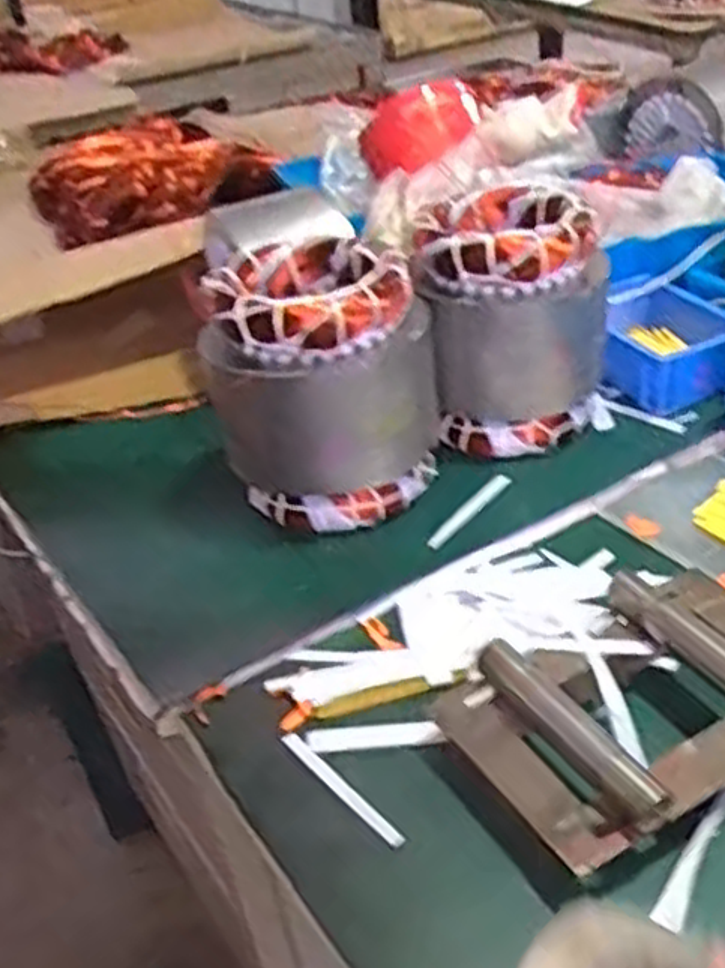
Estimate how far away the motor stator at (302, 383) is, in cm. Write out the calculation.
Opposite edges: (316, 236), (316, 532)
True size ≈ 20.8 cm
Size in the image = 532 − 236 = 296 px
Focal length ≈ 1000 px
Depth = focal length × true size ÷ size in the image = 1000 × 20.8 ÷ 296 = 70.3 cm
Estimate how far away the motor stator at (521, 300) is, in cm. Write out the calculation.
Opposite edges: (509, 177), (509, 458)
True size ≈ 21.2 cm
Size in the image = 458 − 177 = 281 px
Depth = focal length × true size ÷ size in the image = 1000 × 21.2 ÷ 281 = 75.4 cm
